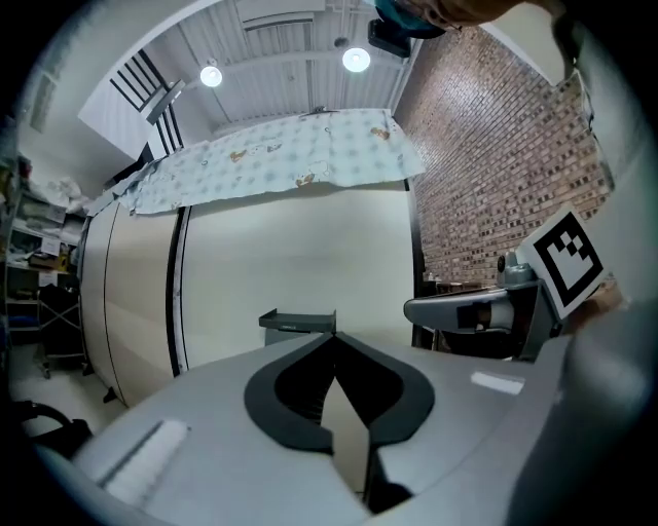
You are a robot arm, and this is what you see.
If I'm looking through this camera, how far away is the spot at pixel x=190, y=221?
(A) 53.8 centimetres
(B) 31.2 centimetres
=> (A)
Say the depth of the spot at pixel x=244, y=136.
(A) 54.4 centimetres
(B) 33.9 centimetres
=> (A)
What's the z-distance of the spot at pixel x=470, y=275 from the camera?
(A) 159.0 centimetres
(B) 223.8 centimetres
=> (A)
Which is the more distant of the spot at pixel x=187, y=267 and the spot at pixel x=323, y=299?
(A) the spot at pixel x=187, y=267
(B) the spot at pixel x=323, y=299
=> (A)
Need depth of the spot at pixel x=299, y=211 from the camera.
(A) 70.1 centimetres
(B) 46.8 centimetres
=> (B)
For this image, determine the depth of the spot at pixel x=386, y=276.
(A) 20.8 centimetres
(B) 10.5 centimetres
(C) 41.1 centimetres
=> (C)
Measure the straight-line distance from the spot at pixel x=187, y=267 to the spot at pixel x=323, y=299.
(A) 39.7 centimetres
(B) 58.6 centimetres
=> (B)
